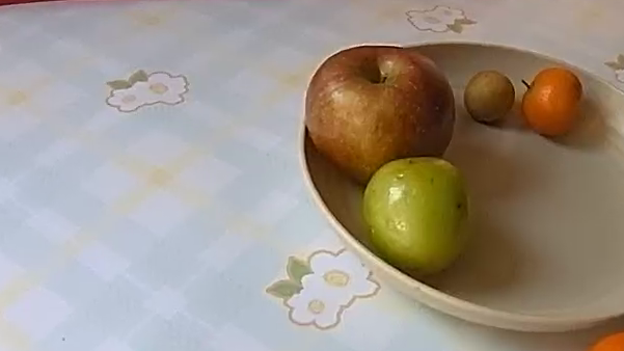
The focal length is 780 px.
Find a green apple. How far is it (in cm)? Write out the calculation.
Pixel: (416, 215)
Opposite edges: (414, 157), (414, 277)
Size in pixels = 277 - 157 = 120 px
Real size ≈ 4.8 cm
Depth = focal length · real size / size in pixels = 780 · 4.8 / 120 = 31.2 cm
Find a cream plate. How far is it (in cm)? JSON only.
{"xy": [603, 220], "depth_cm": 35.8}
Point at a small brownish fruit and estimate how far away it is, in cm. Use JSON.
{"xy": [489, 96], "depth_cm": 39.7}
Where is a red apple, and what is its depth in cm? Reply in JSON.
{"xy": [380, 108], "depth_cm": 32.3}
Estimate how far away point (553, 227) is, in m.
0.35
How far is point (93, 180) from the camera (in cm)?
36.0
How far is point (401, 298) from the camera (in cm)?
32.0
